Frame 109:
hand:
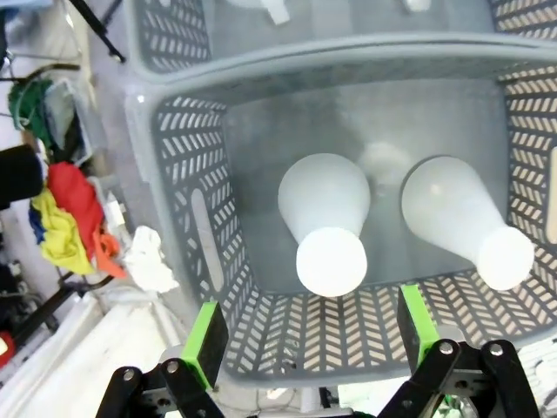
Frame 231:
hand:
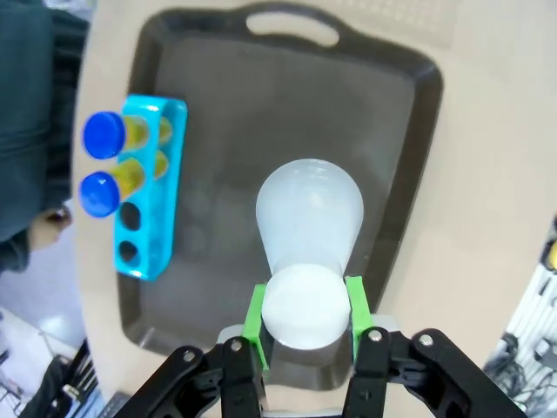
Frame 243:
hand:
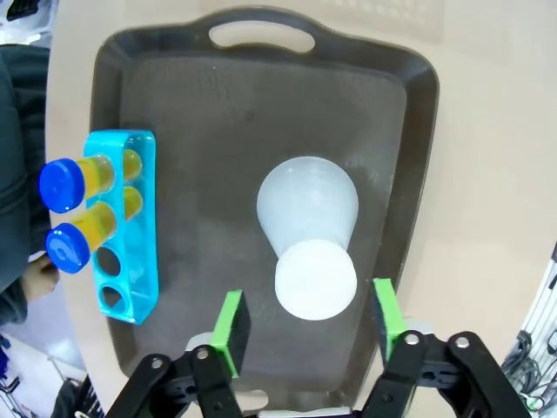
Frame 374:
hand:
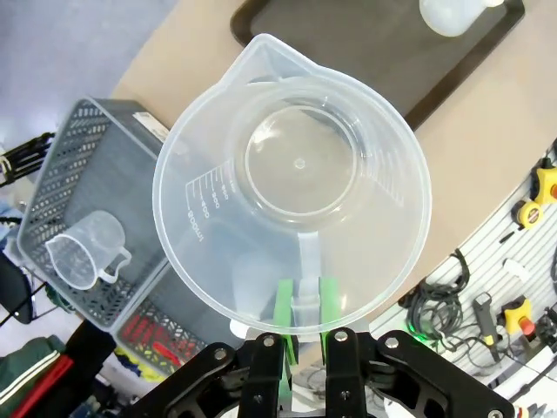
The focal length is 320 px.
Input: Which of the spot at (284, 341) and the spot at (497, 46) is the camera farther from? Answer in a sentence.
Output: As for the spot at (284, 341) and the spot at (497, 46), the farther away is the spot at (497, 46).
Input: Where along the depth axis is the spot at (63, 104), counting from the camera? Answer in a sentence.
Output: From where the picture was taken, the spot at (63, 104) is about 1.291 m away.
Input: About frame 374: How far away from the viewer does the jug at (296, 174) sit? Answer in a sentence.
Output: Seen from the camera, the jug at (296, 174) lies at a depth of 0.196 m.
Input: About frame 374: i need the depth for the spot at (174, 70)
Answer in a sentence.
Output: Along the camera's viewing axis, the spot at (174, 70) is 0.412 m out.
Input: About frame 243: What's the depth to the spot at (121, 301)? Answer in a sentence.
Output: The distance from the camera to the spot at (121, 301) is 0.263 m.
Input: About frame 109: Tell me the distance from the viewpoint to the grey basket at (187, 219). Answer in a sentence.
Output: The depth at the grey basket at (187, 219) is 0.209 m.
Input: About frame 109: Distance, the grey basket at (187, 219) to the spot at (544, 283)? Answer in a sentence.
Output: The distance of the grey basket at (187, 219) from the spot at (544, 283) is about 0.311 m.
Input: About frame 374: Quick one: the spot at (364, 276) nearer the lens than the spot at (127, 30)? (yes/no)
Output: yes
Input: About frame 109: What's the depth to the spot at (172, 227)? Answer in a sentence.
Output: The range from the camera to the spot at (172, 227) is 0.190 m.
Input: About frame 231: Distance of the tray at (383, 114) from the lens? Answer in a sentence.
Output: The distance between the camera and the tray at (383, 114) comes out to 0.277 m.
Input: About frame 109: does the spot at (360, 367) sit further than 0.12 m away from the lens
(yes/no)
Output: yes
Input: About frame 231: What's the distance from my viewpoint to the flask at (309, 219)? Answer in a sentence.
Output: The photo places the flask at (309, 219) at a depth of 0.179 m.
